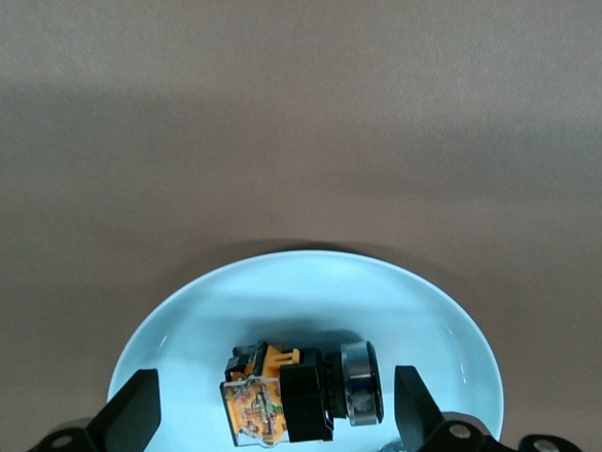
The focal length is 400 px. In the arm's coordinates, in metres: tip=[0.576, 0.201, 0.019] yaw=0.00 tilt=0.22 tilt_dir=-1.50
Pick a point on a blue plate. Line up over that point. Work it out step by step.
Blue plate: at (291, 298)
Going straight down, the gripper lands at: (280, 368)
Error right in the picture ≈ 0.006 m
Error up in the picture ≈ 0.020 m
Picture right, in the arm's axes = (cos(yaw), sin(yaw)) = (cos(0.00), sin(0.00)) = (1.000, 0.000)
Picture up, in the arm's axes = (-sin(yaw), cos(yaw)) = (0.000, 1.000)
Move = error right × picture right + error up × picture up = 0.006 × (1.000, 0.000) + 0.020 × (0.000, 1.000) = (0.006, 0.020) m
New position = tip + move = (0.576, 0.201) + (0.006, 0.020) = (0.582, 0.221) m
Distance to move = √(0.006² + 0.020²) = 0.021 m
Already lined up (within 0.02 m)? 0.021 ≥ 0.02, so no
